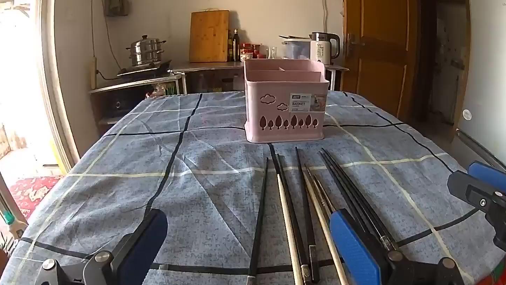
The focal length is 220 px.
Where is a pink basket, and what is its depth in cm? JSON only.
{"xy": [286, 105], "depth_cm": 36.4}
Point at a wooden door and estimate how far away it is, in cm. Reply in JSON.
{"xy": [375, 20], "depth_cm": 122.6}
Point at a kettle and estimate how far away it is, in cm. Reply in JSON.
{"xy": [324, 47], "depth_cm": 124.5}
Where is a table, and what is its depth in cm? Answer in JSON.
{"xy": [119, 172], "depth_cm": 30.3}
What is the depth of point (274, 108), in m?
0.365
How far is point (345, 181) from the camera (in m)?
0.277
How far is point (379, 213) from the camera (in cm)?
22.0
